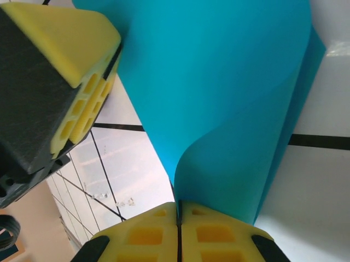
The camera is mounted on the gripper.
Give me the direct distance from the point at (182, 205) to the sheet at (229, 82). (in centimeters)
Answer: Approximately 5.0 cm.
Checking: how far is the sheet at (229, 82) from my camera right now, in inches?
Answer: It's about 3.1 in away.
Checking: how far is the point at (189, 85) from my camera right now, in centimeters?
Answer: Maybe 9.1 cm.
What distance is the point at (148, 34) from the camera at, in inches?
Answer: 3.9 in.
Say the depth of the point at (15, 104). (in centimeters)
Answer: The depth is 7.5 cm.
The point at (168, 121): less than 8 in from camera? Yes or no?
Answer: Yes.
